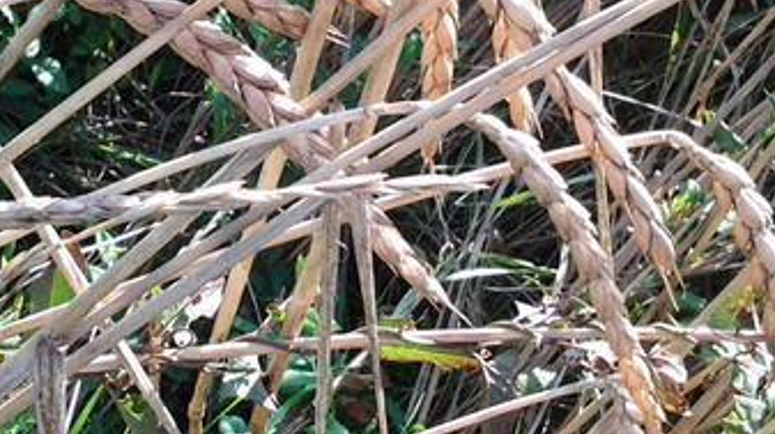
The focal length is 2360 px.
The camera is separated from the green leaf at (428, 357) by fifty-one centimetres.
